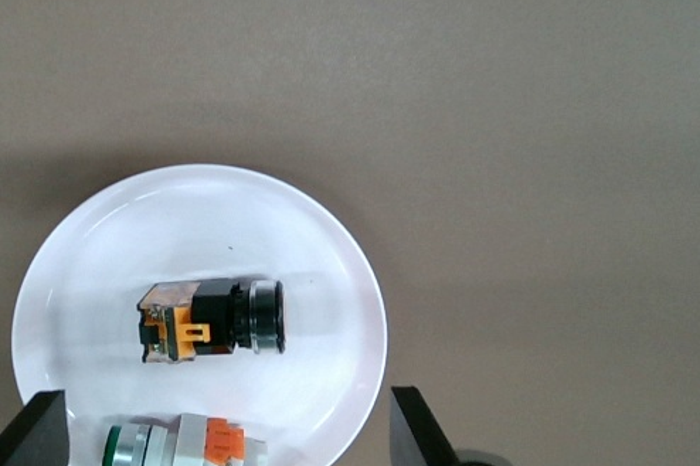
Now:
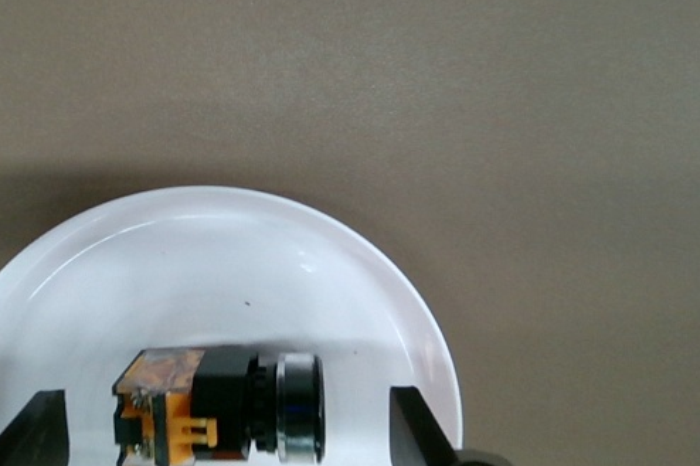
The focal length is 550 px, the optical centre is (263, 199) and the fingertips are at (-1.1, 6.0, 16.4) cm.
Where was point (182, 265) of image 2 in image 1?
[182, 221]
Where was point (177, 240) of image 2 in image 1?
[178, 203]
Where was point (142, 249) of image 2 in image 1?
[152, 211]
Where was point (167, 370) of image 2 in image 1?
[174, 294]
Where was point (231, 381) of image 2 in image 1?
[218, 299]
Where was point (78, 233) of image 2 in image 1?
[106, 201]
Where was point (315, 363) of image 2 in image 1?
[277, 286]
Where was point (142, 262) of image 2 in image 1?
[153, 220]
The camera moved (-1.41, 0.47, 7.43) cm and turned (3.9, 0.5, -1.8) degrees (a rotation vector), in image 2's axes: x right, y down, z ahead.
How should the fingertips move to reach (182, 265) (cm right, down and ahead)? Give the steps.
Same point in image 1: (182, 221)
Lens distortion: small
Without the rotation = (182, 221) rotated by (-3.9, -0.5, 1.8) degrees = (175, 256)
Parallax in y = 256 - 265 = -9 px, too small to triangulate
Estimated depth: about 19.5 cm
Right of the camera = (x - centre x) * depth / focal length = (182 - 263) * 19.5 / 550 = -2.9 cm
Down from the camera = (y - centre y) * depth / focal length = (265 - 199) * 19.5 / 550 = 2.3 cm
From the fingertips = (right, down, depth) - fingertips = (-2.9, 2.3, 19.5) - (-1.1, 6.0, 16.4) = (-1.8, -3.7, 3.1) cm
If I closed now, would that point be between the fingertips? no
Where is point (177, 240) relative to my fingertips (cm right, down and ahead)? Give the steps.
Same point in image 1: (178, 203)
Lens distortion: small
Without the rotation = (178, 203) rotated by (-3.9, -0.5, 1.8) degrees = (172, 238)
Parallax in x = 172 - 177 = -5 px, too small to triangulate
Estimated depth: about 19.2 cm
Right of the camera = (x - centre x) * depth / focal length = (177 - 263) * 19.2 / 550 = -3.0 cm
Down from the camera = (y - centre y) * depth / focal length = (240 - 199) * 19.2 / 550 = 1.4 cm
From the fingertips = (right, down, depth) - fingertips = (-3.0, 1.4, 19.2) - (-1.1, 6.0, 16.4) = (-1.9, -4.6, 2.8) cm
If I closed now, would that point be between the fingertips? no
